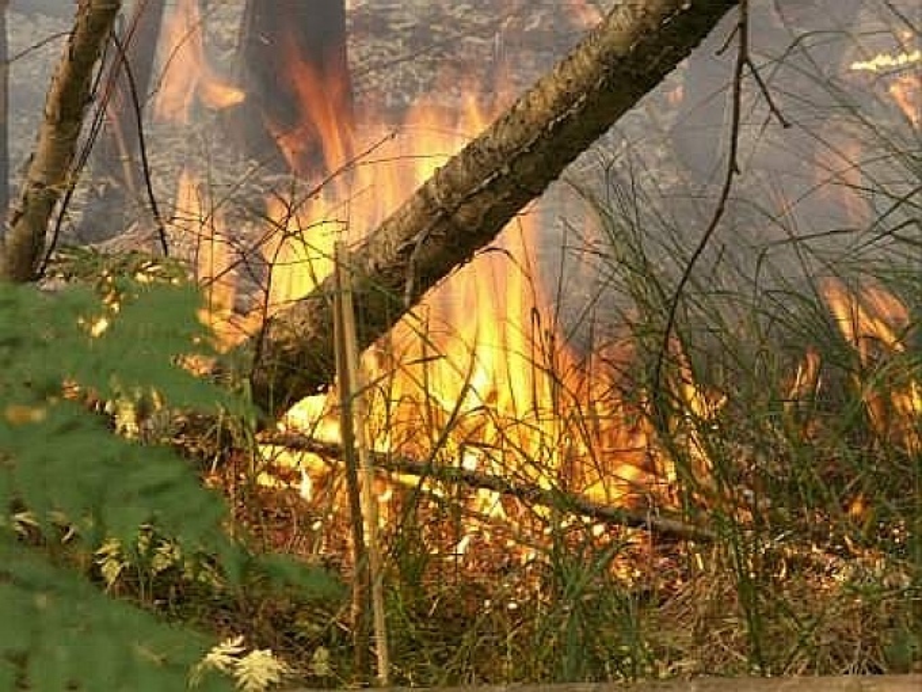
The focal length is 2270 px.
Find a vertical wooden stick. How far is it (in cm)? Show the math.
Location: (364, 457)
Edge pixels: (339, 246), (388, 681)
Apparent size = √((388 − 339)² + (681 − 246)²) = 438 px
Physical size ≈ 87.5 cm
Distance from the camera = focal length × physical size ÷ apparent size = 2270 × 87.5 ÷ 438 = 453.5 cm
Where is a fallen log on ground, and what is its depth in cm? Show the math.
Location: (509, 490)
Edge pixels: (265, 437), (712, 535)
Apparent size = √((712 − 265)² + (535 − 437)²) = 458 px
Physical size ≈ 100.6 cm
Distance from the camera = focal length × physical size ÷ apparent size = 2270 × 100.6 ÷ 458 = 498.6 cm
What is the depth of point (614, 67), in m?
4.806
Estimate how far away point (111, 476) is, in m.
3.216
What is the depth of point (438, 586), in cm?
485.8
